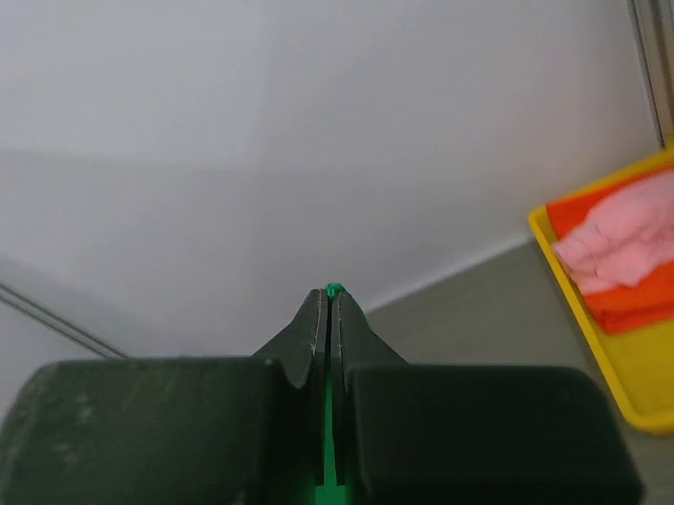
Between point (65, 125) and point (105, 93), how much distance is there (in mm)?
95

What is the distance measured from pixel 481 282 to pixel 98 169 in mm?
684

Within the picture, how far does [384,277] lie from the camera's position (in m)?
0.82

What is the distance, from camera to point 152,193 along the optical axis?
0.70 meters

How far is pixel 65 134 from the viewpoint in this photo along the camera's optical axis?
635mm

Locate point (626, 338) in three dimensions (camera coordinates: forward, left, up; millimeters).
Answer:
(530, -374, -112)

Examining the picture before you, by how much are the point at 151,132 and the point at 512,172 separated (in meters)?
0.57

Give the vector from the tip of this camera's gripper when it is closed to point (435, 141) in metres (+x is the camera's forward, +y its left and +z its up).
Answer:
(0.481, -0.151, 0.187)

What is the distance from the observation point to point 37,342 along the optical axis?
34.91 inches

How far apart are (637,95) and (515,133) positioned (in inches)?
6.61

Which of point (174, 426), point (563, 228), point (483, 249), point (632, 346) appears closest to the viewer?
point (174, 426)

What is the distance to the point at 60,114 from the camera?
61.3cm

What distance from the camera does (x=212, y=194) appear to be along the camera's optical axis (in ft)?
2.31

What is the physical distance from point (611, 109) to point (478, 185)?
21.0 cm

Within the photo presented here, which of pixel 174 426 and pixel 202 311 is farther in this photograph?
pixel 202 311

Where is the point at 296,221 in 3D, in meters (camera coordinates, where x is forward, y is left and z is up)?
(0.737, 0.075, 0.054)

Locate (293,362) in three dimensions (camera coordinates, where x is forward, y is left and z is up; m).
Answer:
(0.081, 0.009, -0.022)

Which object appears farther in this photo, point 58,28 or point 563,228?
point 563,228

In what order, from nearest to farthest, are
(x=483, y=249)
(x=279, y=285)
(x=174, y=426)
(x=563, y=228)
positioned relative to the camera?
(x=174, y=426) → (x=563, y=228) → (x=483, y=249) → (x=279, y=285)

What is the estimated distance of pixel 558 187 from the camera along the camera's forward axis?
67.9 centimetres

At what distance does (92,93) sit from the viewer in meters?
0.59

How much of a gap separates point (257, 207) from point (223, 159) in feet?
0.34

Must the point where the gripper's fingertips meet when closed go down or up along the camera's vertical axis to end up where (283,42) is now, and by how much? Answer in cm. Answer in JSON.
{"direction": "up", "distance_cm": 29.6}

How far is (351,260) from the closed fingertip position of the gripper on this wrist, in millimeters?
642

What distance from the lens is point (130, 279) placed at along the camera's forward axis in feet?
2.76

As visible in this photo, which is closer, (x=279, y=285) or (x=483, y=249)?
(x=483, y=249)

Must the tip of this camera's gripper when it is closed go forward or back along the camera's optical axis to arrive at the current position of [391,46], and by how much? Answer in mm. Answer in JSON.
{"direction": "forward", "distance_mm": 393}
